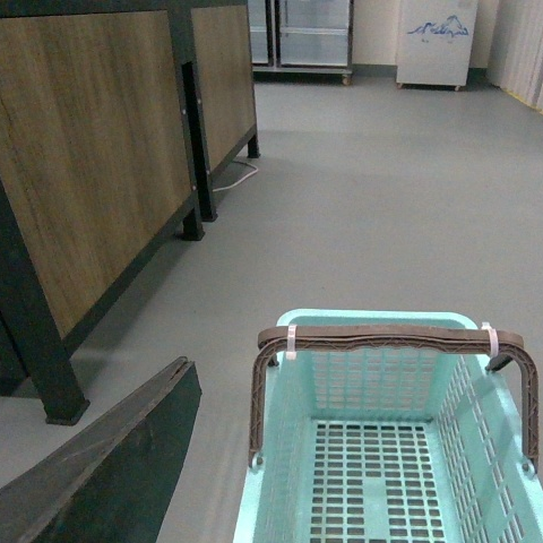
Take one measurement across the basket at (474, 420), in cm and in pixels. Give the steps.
True size ≈ 27.3 cm
Edges: (249, 425), (537, 425)
Size in pixels = 537 − 249 = 288 px
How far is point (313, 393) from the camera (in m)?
0.707
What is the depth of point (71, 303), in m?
0.716
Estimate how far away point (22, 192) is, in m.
0.605
